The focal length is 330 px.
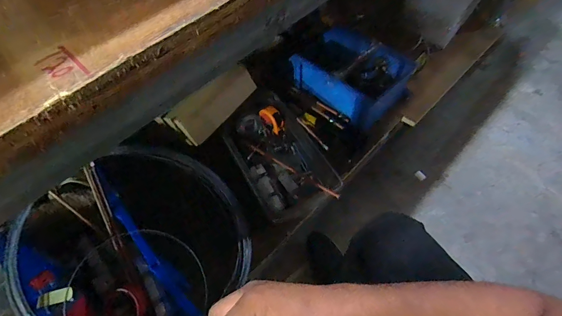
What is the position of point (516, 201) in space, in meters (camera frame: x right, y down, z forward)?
(0.801, 0.147, 1.108)

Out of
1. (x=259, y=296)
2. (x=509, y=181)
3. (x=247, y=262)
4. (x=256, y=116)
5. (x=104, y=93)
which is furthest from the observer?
(x=509, y=181)

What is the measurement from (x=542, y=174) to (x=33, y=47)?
4.984ft

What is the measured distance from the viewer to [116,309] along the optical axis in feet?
1.918

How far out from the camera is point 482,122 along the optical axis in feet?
4.500

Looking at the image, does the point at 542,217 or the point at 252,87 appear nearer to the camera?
the point at 252,87

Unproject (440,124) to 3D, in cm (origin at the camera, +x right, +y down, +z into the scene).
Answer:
(60.5, -12.6, 123.8)

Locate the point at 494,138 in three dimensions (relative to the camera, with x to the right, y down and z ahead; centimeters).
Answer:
(84.6, -7.8, 129.0)

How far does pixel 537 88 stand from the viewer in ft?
5.533

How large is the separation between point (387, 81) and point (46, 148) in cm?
89.8

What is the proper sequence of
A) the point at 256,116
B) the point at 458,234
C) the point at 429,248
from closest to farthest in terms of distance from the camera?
the point at 429,248
the point at 256,116
the point at 458,234

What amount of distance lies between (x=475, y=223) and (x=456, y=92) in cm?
55.1

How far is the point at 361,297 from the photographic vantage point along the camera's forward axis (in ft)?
1.021

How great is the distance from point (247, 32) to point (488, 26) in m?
1.558

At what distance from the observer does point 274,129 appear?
833 millimetres

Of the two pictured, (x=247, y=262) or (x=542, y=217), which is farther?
(x=542, y=217)

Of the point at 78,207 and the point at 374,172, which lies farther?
the point at 374,172

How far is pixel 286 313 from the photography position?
11.34 inches

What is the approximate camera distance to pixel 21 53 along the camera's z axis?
157 mm

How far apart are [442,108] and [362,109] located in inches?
22.13

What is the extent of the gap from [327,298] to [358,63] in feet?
2.297

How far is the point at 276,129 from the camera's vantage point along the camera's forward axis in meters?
0.829

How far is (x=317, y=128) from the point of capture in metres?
0.887
